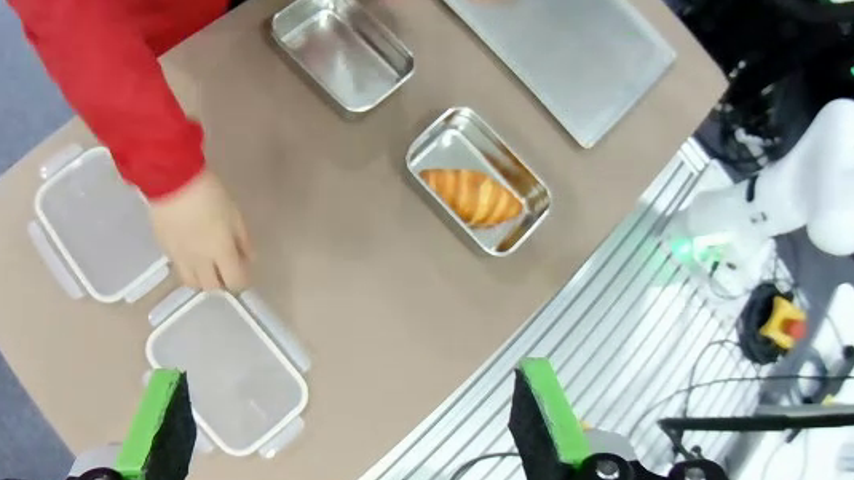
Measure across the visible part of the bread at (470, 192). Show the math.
True size ≈ 6.3 cm
Opposite edges: (454, 211), (486, 175)
Size in the image = √((486 - 454)² + (211 - 175)²) = 48 px
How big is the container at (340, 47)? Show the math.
True size ≈ 18.5 cm
Opposite edges: (297, 0), (389, 96)
Size in the image = √((389 - 297)² + (96 - 0)²) = 133 px
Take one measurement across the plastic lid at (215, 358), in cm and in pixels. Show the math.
True size ≈ 19.0 cm
Opposite edges: (176, 311), (277, 432)
Size in the image = √((277 - 176)² + (432 - 311)²) = 158 px
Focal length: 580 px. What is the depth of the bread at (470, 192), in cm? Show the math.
Depth = focal length × true size / size in the image = 580 × 6.3 / 48 = 76.1 cm
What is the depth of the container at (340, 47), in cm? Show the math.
Depth = focal length × true size / size in the image = 580 × 18.5 / 133 = 80.7 cm
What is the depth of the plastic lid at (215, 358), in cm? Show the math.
Depth = focal length × true size / size in the image = 580 × 19.0 / 158 = 69.7 cm
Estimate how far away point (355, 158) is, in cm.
75.9
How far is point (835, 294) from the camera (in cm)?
93.9
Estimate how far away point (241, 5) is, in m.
0.791
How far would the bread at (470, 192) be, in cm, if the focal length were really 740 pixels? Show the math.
Depth = focal length × true size / size in the image = 740 × 6.3 / 48 = 97.1 cm
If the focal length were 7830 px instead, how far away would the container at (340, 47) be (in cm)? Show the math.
Depth = focal length × true size / size in the image = 7830 × 18.5 / 133 = 1089.1 cm
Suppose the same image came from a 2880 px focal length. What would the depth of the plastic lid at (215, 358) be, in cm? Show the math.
Depth = focal length × true size / size in the image = 2880 × 19.0 / 158 = 346.3 cm
